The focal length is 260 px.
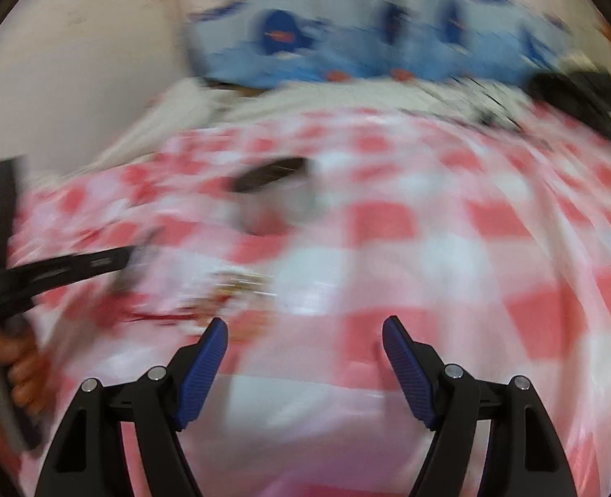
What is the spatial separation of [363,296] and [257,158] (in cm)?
36.4

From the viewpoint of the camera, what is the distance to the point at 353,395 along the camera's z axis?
0.365ft

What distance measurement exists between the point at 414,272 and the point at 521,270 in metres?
0.085

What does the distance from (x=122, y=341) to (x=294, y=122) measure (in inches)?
20.41

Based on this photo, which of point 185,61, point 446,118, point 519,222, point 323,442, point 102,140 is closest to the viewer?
point 323,442

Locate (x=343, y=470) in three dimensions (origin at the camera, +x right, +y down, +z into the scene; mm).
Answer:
(17, 99, 82)

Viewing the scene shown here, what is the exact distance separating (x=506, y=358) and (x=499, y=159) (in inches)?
10.42

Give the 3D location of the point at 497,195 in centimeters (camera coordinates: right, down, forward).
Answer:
(18.8, -5.4, 19.6)

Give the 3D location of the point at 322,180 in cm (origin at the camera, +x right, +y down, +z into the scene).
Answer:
(2.1, -8.4, 30.9)

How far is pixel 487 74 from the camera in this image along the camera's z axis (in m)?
0.587

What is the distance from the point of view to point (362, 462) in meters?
0.083

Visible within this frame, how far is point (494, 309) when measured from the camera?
12.3 centimetres

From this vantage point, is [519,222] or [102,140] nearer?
[519,222]

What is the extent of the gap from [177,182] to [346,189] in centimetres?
29.1

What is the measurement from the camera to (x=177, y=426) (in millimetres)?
57

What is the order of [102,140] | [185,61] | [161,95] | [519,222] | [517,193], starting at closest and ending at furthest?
[519,222], [517,193], [102,140], [161,95], [185,61]

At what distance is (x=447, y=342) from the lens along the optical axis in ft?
0.392

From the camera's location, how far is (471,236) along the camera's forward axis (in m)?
0.167

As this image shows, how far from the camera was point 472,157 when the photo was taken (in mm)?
245

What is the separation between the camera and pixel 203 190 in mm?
323

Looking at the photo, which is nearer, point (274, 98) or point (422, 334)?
point (422, 334)

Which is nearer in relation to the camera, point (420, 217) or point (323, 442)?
point (323, 442)

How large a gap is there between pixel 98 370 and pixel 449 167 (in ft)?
1.270
